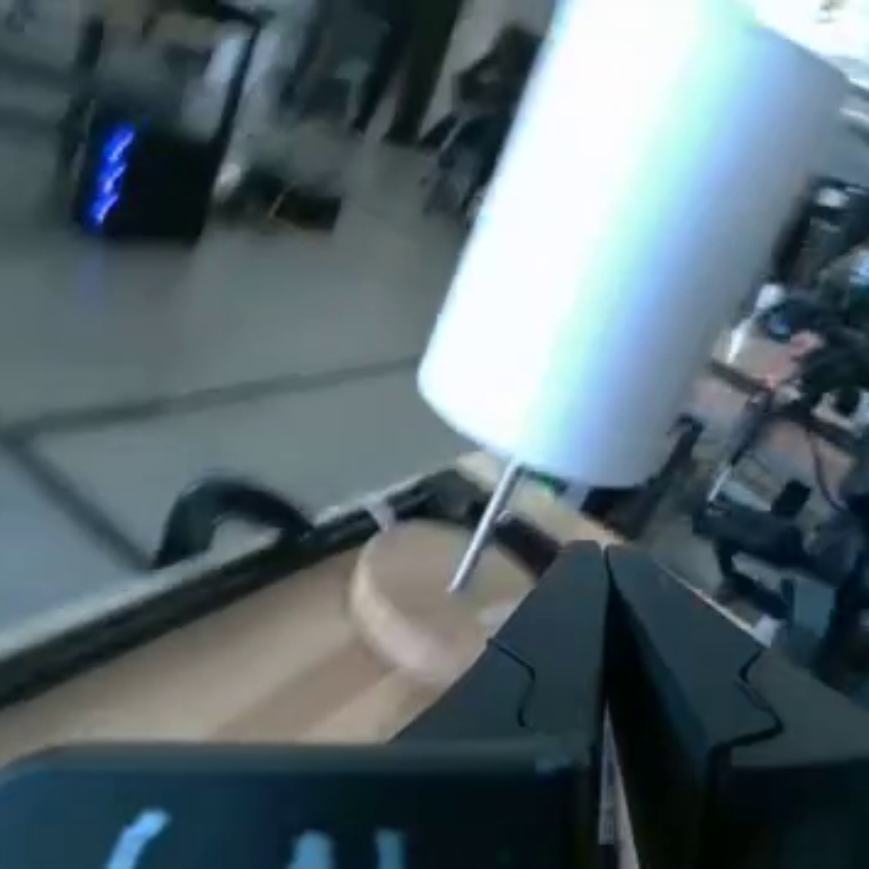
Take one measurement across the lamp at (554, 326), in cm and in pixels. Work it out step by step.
True size ≈ 14.4 cm
Endpoints: (456, 278), (687, 392)
Apparent size = √((687 − 456)² + (392 − 278)²) = 258 px
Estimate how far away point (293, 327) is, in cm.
304.2
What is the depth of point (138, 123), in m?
2.888
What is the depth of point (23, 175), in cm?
317.0
